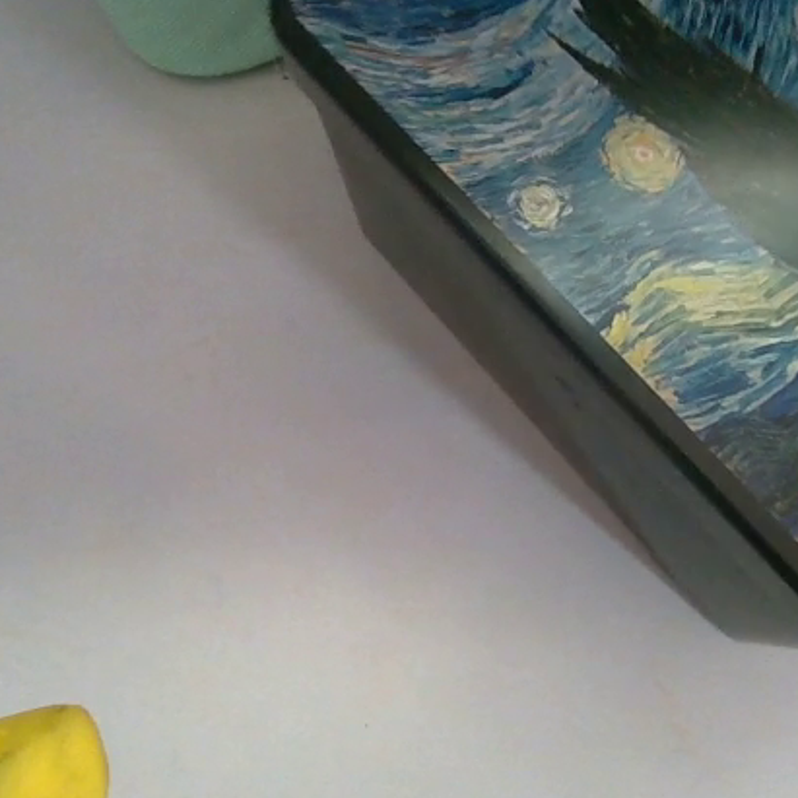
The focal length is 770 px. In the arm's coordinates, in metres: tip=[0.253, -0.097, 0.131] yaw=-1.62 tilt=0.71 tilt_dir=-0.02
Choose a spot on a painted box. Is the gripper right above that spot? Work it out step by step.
Painted box: at (781, 344)
Spot straight below the gripper: (498, 686)
Offset right in the image ≈ 0.051 m
Offset up in the image ≈ 0.062 m
Image right, in the arm's axes = (cos(yaw), sin(yaw)) = (cos(-1.62), sin(-1.62)) = (-0.049, -0.999)
Image up, in the arm's axes = (-sin(yaw), cos(yaw)) = (0.999, -0.049)
Move = offset right × image right + offset up × image up = 0.051 × (-0.049, -0.999) + 0.062 × (0.999, -0.049) = (0.059, -0.054) m
Goal = tip + move = (0.253, -0.097) + (0.059, -0.054) = (0.312, -0.151) m
Distance to move = √(0.059² + (-0.054)²) = 0.080 m
Lined up (within 0.02 m)? 0.080 ≥ 0.02, so no
